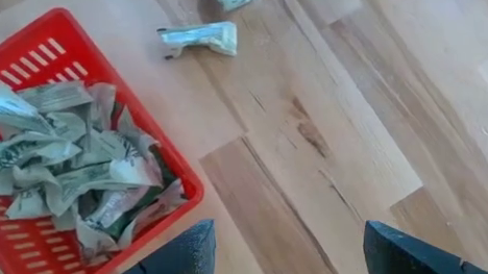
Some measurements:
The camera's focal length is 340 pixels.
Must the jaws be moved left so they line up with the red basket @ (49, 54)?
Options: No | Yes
Yes

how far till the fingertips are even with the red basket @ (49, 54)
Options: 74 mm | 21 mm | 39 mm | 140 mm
140 mm

